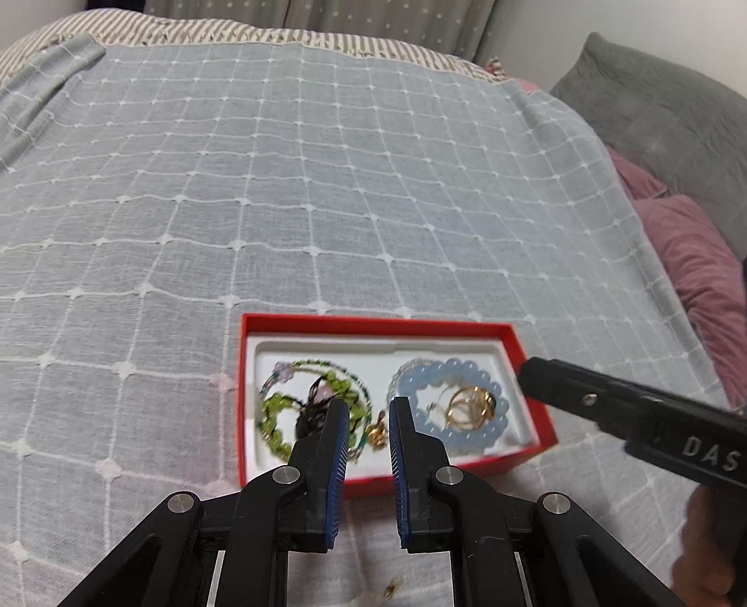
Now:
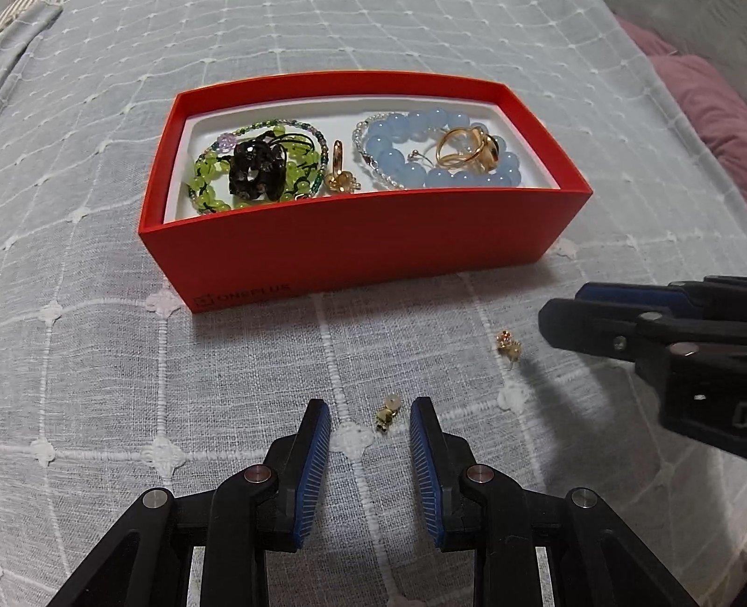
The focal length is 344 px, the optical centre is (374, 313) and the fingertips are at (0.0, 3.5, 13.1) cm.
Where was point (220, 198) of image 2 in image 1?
[287, 440]
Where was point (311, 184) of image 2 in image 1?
[358, 440]
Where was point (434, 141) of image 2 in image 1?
[447, 386]
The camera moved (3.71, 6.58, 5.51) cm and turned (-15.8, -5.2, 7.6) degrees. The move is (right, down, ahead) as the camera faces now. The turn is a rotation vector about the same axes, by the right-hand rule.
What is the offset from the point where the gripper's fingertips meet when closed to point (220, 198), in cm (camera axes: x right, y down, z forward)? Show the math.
Match in image 1: (287, 440)
Lens distortion: too large to triangulate
Depth ≈ 12.0 cm
Right of the camera ≈ -6.0 cm
Down from the camera ≈ -4.5 cm
From the fingertips = (right, down, depth) - fingertips = (-6.0, -4.5, 12.0) - (0.0, 3.5, 13.1) = (-6.0, -8.0, -1.1) cm
Would closing now pinch that exact spot? no
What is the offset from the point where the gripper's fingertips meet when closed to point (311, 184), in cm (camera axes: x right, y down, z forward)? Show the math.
Match in image 1: (358, 440)
Lens distortion: too large to triangulate
Depth ≈ 12.7 cm
Right of the camera ≈ -2.5 cm
Down from the camera ≈ -5.0 cm
From the fingertips = (right, down, depth) - fingertips = (-2.5, -5.0, 12.7) - (0.0, 3.5, 13.1) = (-2.5, -8.5, -0.4) cm
Would closing now pinch that exact spot? no
